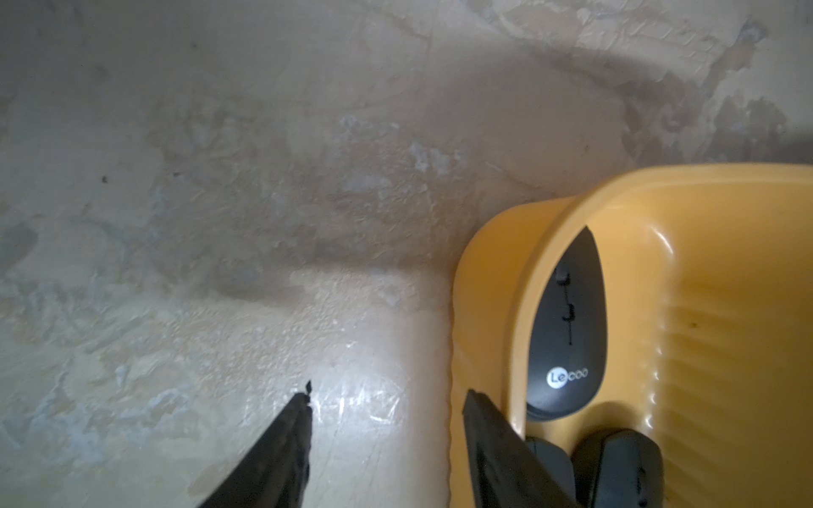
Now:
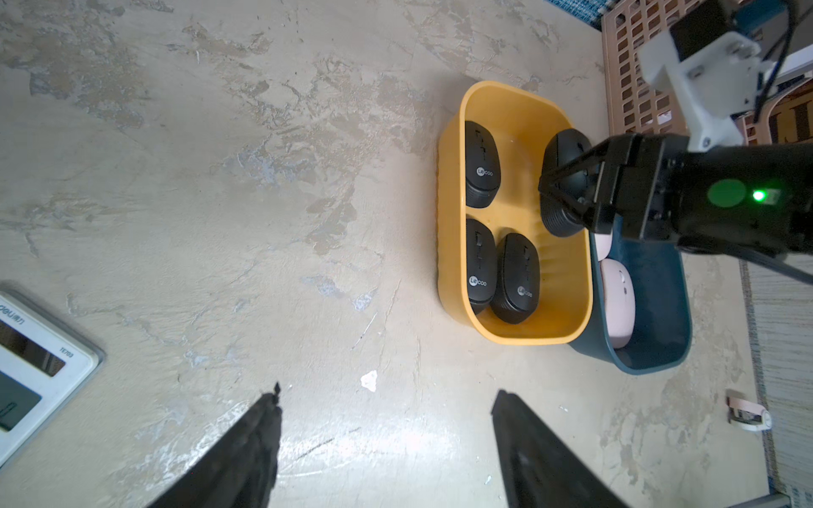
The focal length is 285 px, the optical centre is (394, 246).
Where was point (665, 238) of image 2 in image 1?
moved
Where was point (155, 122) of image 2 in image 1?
out of view
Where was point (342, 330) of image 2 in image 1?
out of view
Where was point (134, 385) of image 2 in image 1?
out of view
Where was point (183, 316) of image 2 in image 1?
out of view
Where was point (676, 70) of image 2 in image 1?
moved
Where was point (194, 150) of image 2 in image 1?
out of view
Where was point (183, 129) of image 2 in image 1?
out of view
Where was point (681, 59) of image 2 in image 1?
moved
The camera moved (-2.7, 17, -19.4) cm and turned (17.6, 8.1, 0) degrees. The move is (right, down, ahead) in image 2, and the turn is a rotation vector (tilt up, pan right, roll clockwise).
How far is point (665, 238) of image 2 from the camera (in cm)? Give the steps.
Same point in image 1: it moved, so can't triangulate
Depth by eye ≈ 18.8 cm
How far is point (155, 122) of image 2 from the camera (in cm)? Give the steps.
Same point in image 1: out of view, so can't triangulate
Depth by eye ≈ 23.6 cm
